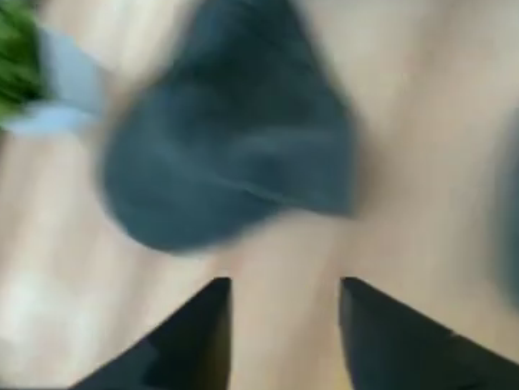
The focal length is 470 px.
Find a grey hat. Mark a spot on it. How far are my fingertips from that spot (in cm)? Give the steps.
Where the fingertips would meet: at (289, 302), depth ≈ 11.0 cm
Grey hat: at (234, 142), depth ≈ 31.1 cm
Ahead = object depth - fingertip depth = 31.1 - 11.0 = 20.1 cm
Right of the fingertips ≈ -1.8 cm
Down from the fingertips ≈ -7.2 cm
Distance = √(ahead² + right² + down²) = √(20.1² + (-1.8)² + (-7.2)²) = 21.4 cm
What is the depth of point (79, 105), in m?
0.38
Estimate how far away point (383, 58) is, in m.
0.31
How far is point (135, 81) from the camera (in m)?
0.42
